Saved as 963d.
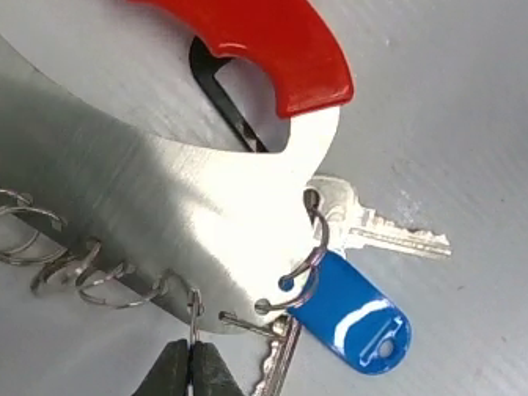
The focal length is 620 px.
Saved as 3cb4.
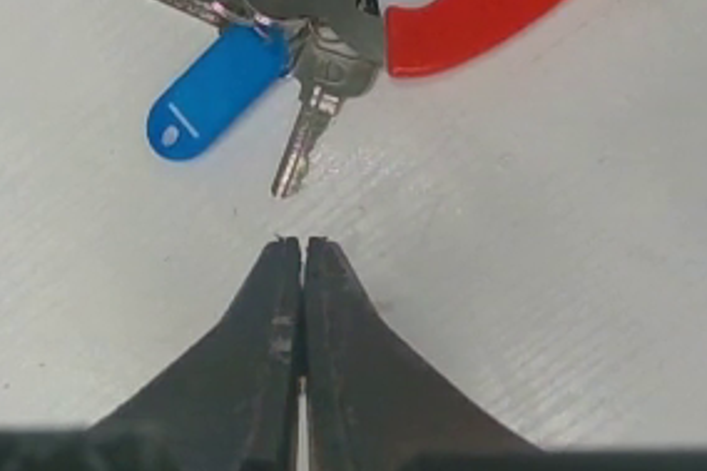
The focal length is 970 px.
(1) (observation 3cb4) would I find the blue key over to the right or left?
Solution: left
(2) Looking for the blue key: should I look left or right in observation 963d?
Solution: right
